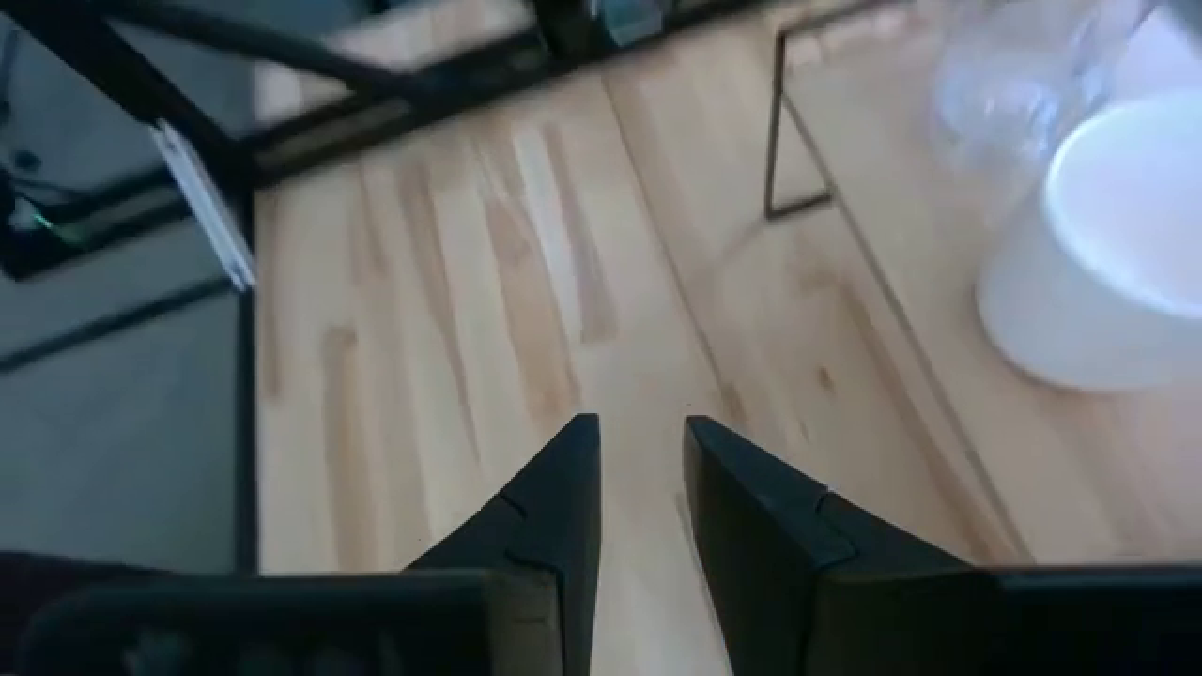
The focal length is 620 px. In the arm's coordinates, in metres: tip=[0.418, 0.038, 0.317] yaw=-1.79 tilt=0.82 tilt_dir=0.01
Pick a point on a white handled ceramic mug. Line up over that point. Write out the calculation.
White handled ceramic mug: at (1092, 275)
Where the gripper would land: (733, 574)
Gap right in the picture ≈ 0.130 m
Gap up in the picture ≈ 0.073 m
Picture right, in the arm's axes = (cos(yaw), sin(yaw)) = (cos(-1.79), sin(-1.79)) = (-0.217, -0.976)
Picture up, in the arm's axes = (-sin(yaw), cos(yaw)) = (0.976, -0.217)
Move = gap right × picture right + gap up × picture up = 0.130 × (-0.217, -0.976) + 0.073 × (0.976, -0.217) = (0.043, -0.143) m
Goal = tip + move = (0.418, 0.038) + (0.043, -0.143) = (0.461, -0.105) m
Distance to move = √(0.043² + (-0.143)²) = 0.149 m
Lined up to begin with (within 0.02 m)? 0.149 ≥ 0.02, so no
